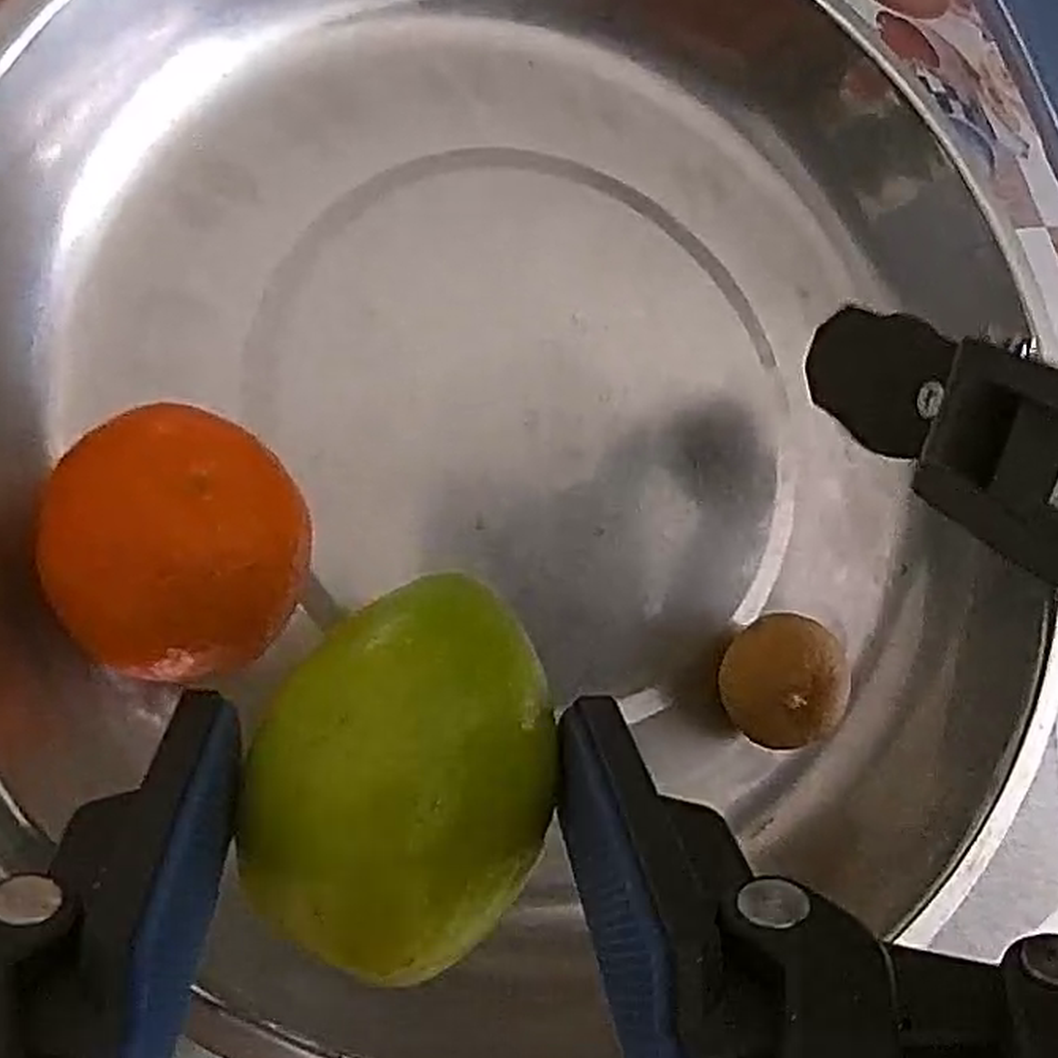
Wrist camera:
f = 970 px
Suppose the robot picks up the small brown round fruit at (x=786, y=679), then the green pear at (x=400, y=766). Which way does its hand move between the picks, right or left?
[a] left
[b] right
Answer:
a
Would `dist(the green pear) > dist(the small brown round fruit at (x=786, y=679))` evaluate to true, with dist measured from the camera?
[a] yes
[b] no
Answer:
b
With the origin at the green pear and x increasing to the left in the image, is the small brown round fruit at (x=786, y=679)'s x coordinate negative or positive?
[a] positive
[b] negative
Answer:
b
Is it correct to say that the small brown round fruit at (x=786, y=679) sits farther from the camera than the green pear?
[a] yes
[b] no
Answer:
a
